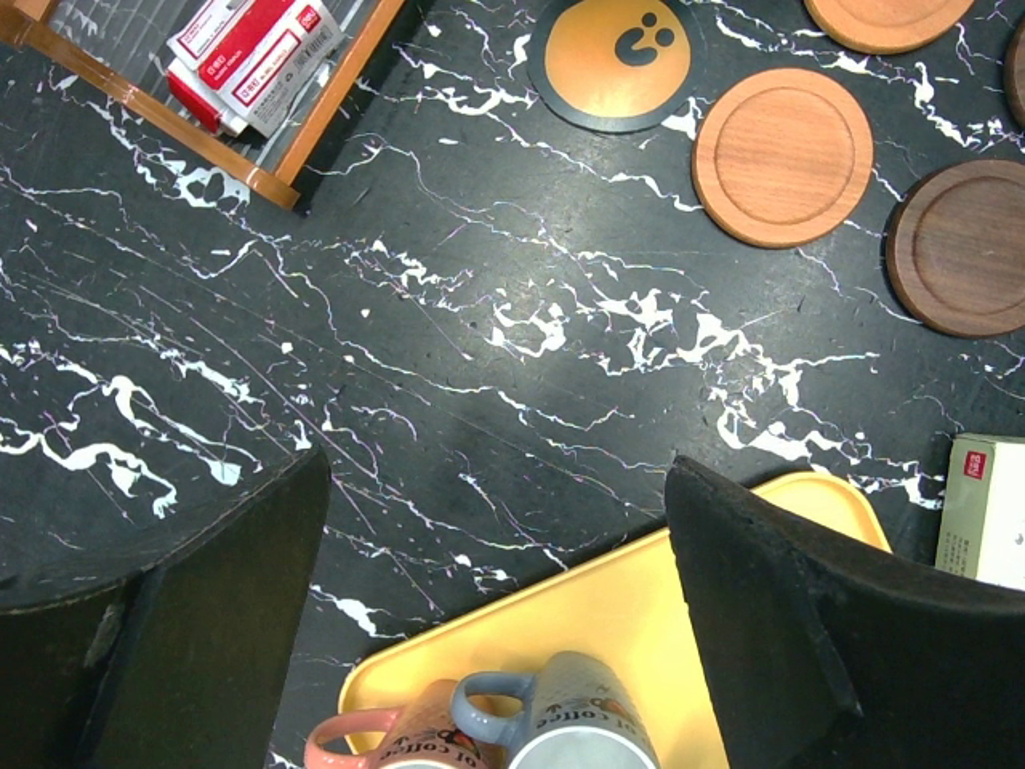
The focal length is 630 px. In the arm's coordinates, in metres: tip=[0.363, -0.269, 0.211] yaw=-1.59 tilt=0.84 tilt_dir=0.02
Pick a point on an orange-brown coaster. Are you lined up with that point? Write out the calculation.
Orange-brown coaster: at (785, 148)
Spot straight below the gripper: (516, 412)
Gap right in the image ≈ 0.136 m
Gap up in the image ≈ 0.137 m
Image right, in the arm's axes = (cos(yaw), sin(yaw)) = (cos(-1.59), sin(-1.59)) = (-0.019, -1.000)
Image up, in the arm's axes = (-sin(yaw), cos(yaw)) = (1.000, -0.019)
Move = gap right × image right + gap up × image up = 0.136 × (-0.019, -1.000) + 0.137 × (1.000, -0.019) = (0.134, -0.139) m
Target = tip + move = (0.363, -0.269) + (0.134, -0.139) = (0.497, -0.408) m
Length of the move = √(0.134² + (-0.139)²) = 0.193 m
Lined up (within 0.02 m)? 0.193 ≥ 0.02, so no
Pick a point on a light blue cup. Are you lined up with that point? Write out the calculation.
Light blue cup: at (578, 721)
Spot straight below the gripper: (516, 412)
Gap right in the image ≈ 0.029 m
Gap up in the image ≈ -0.123 m
Image right, in the arm's axes = (cos(yaw), sin(yaw)) = (cos(-1.59), sin(-1.59)) = (-0.019, -1.000)
Image up, in the arm's axes = (-sin(yaw), cos(yaw)) = (1.000, -0.019)
Move = gap right × image right + gap up × image up = 0.029 × (-0.019, -1.000) + (-0.123) × (1.000, -0.019) = (-0.124, -0.027) m
Target = tip + move = (0.363, -0.269) + (-0.124, -0.027) = (0.239, -0.296) m
Length of the move = √((-0.124)² + (-0.027)²) = 0.127 m
Lined up (within 0.02 m)? 0.127 ≥ 0.02, so no
